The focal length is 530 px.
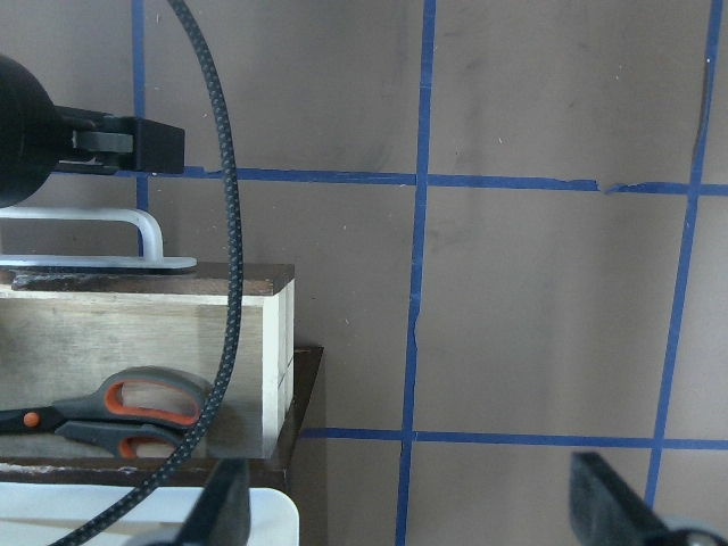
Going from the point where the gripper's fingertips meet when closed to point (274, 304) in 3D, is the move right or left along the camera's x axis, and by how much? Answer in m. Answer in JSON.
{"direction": "left", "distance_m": 0.065}

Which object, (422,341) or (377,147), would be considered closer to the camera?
(377,147)

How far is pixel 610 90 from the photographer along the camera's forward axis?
0.45 metres

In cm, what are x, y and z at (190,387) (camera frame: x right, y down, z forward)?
(-11.9, 7.6, 35.9)

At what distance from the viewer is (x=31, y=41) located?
44.2 cm

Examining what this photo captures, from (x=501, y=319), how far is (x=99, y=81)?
406mm

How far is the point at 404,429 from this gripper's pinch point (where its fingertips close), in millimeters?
352

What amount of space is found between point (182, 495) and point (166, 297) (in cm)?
11.2

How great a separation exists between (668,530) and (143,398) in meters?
0.33

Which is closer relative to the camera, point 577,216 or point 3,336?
point 3,336

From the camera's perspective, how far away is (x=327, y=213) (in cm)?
46.5

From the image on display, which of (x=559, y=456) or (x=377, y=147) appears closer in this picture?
(x=377, y=147)

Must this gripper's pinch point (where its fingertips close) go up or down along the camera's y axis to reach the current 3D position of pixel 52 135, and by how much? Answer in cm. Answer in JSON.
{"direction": "up", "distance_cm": 12.2}

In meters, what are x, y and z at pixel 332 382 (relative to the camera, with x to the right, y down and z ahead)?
(-0.031, 0.100, 0.493)

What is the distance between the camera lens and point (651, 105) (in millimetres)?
446

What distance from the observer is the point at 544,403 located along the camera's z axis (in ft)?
1.62

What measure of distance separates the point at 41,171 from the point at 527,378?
414mm

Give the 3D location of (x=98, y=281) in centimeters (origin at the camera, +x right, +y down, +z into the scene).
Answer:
(-15.9, 0.4, 31.5)

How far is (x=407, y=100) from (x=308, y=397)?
257mm

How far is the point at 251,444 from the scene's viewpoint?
361 mm

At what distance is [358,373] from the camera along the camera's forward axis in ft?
1.61

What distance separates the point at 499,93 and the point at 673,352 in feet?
0.93

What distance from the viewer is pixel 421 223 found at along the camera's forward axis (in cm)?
46.6

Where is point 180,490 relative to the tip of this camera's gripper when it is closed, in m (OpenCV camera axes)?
(-0.110, 0.057, 0.119)

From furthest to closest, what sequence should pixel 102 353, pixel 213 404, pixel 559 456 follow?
pixel 559 456 > pixel 102 353 > pixel 213 404

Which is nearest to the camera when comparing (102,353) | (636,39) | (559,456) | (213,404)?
(213,404)

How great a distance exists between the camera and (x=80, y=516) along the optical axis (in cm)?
27.6
